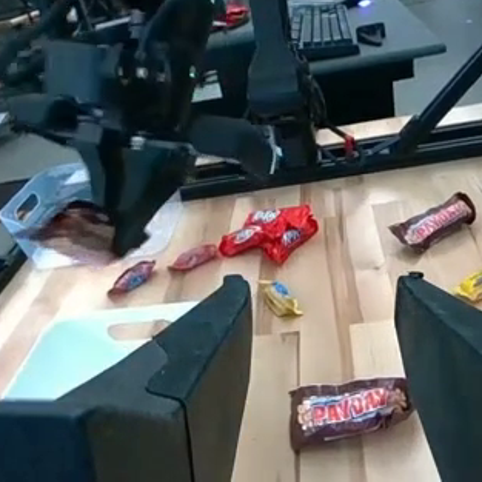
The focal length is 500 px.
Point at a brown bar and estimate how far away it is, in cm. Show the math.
Position in the image: (351, 411)
Endpoints: (343, 382), (352, 435)
Size in the image = √((352 - 343)² + (435 - 382)²) = 54 px
Real size ≈ 3.4 cm
Depth = focal length × real size / size in the image = 500 × 3.4 / 54 = 31.5 cm
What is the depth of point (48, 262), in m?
0.61
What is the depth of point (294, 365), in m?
0.41
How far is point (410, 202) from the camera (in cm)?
58.8
